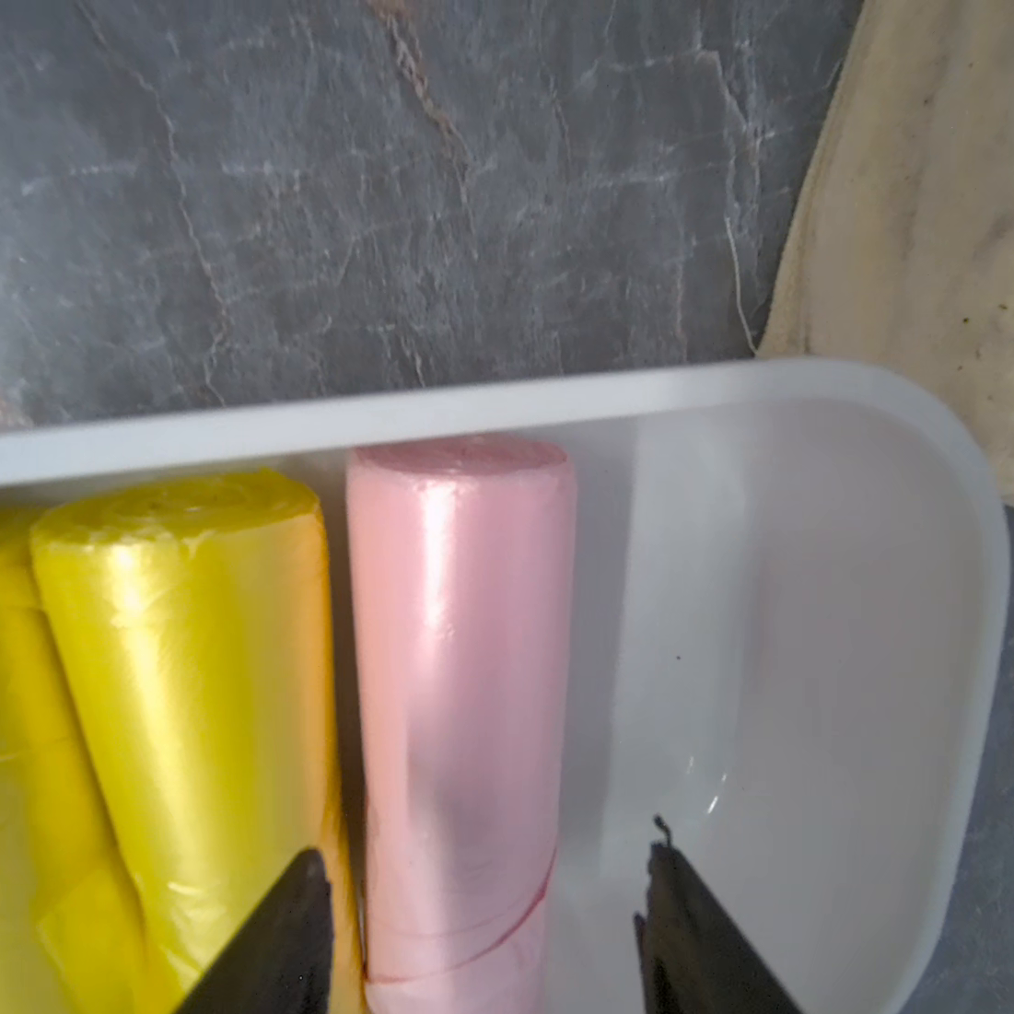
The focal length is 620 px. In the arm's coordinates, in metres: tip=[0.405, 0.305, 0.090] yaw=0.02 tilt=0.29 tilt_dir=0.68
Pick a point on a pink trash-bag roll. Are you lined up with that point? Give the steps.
Pink trash-bag roll: at (460, 670)
Where the gripper would land: (455, 792)
Gap right in the picture ≈ 0.000 m
Gap up in the picture ≈ 0.024 m
Picture right, in the arm's axes = (cos(yaw), sin(yaw)) = (cos(0.02), sin(0.02)) = (1.000, 0.020)
Picture up, in the arm's axes = (-sin(yaw), cos(yaw)) = (-0.020, 1.000)
Move = gap right × picture right + gap up × picture up = 0.000 × (1.000, 0.020) + 0.024 × (-0.020, 1.000) = (0.000, 0.024) m
Goal = tip + move = (0.405, 0.305) + (0.000, 0.024) = (0.405, 0.329) m
Distance to move = √(0.000² + 0.024²) = 0.024 m
Lined up (within 0.02 m)? 0.024 ≥ 0.02, so no
